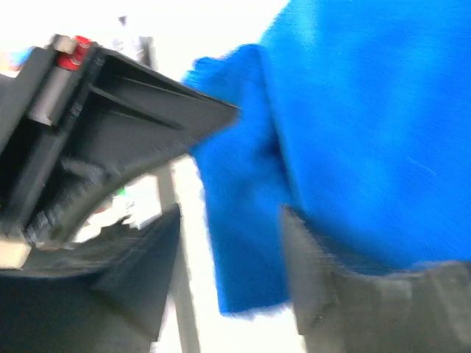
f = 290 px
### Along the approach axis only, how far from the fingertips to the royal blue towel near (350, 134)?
~13 millimetres.

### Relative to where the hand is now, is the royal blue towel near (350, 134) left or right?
Right.

